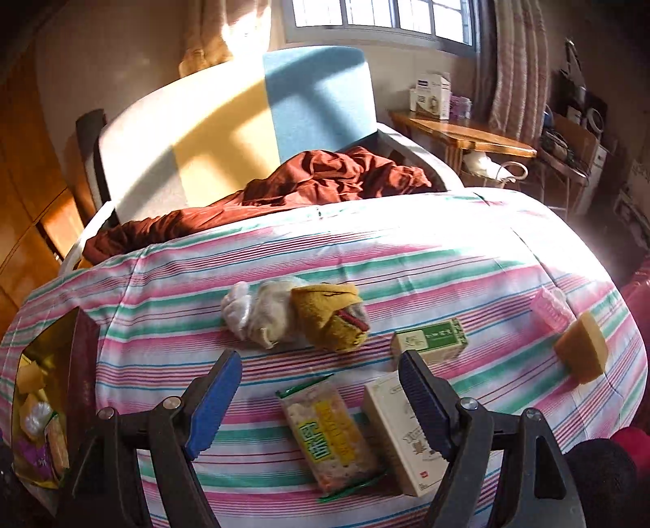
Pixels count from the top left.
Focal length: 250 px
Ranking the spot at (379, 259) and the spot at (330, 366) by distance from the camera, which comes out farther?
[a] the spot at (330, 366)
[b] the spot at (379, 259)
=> b
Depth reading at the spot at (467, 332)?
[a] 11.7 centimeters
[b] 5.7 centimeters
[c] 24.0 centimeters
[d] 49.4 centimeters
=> c
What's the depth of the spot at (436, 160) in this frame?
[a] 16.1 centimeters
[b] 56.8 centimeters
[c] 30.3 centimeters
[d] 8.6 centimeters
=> b
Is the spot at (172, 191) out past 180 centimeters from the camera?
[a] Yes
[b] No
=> b
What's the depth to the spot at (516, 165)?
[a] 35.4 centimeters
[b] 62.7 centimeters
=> b
